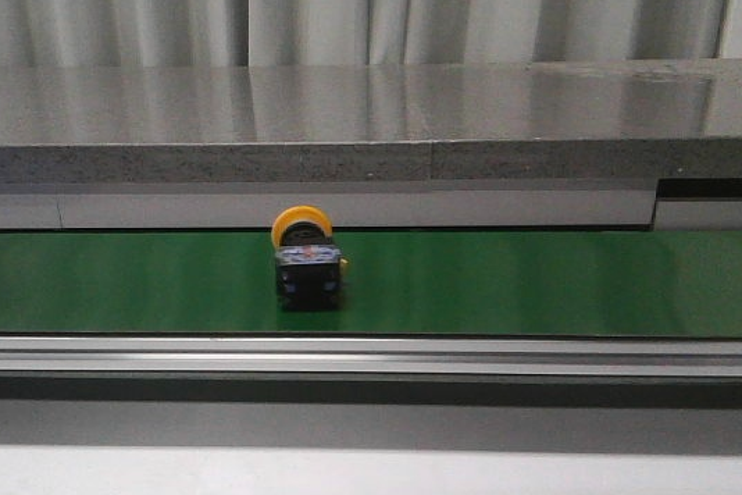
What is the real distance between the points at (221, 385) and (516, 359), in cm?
18.6
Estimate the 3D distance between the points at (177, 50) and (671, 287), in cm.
109.6
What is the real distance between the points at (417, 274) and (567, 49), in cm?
102.9
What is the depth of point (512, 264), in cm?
43.2
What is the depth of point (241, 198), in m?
0.689
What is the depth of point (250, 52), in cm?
123.8
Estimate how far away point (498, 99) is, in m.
1.249
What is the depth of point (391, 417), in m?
0.402
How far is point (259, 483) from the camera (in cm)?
35.4
